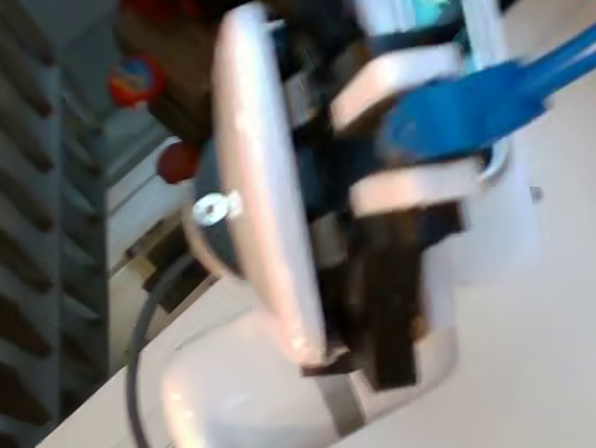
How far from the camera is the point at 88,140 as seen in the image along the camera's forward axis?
13.705 feet

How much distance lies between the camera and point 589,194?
1603 millimetres

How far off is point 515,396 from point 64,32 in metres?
2.95

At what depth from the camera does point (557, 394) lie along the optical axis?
4.813ft

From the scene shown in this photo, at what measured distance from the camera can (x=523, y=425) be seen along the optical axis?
146.2cm

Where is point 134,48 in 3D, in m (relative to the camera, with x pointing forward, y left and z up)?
(3.574, 0.656, 0.704)

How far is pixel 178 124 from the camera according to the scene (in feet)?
12.12

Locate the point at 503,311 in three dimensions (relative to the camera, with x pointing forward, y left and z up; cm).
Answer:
(154.0, -35.6, -15.2)

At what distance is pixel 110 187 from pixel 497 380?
3138mm

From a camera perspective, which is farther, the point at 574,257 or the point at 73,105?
the point at 73,105

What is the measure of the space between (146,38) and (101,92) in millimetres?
630

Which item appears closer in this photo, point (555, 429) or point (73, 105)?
point (555, 429)

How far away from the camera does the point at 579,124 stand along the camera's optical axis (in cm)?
167.0

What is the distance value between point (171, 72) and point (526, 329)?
7.563 feet

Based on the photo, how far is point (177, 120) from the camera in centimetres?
368.2

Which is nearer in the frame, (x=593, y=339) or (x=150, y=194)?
(x=593, y=339)

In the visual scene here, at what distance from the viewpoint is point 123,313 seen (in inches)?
160.82

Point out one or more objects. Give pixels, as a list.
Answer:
- blue cable boot (459, 108)
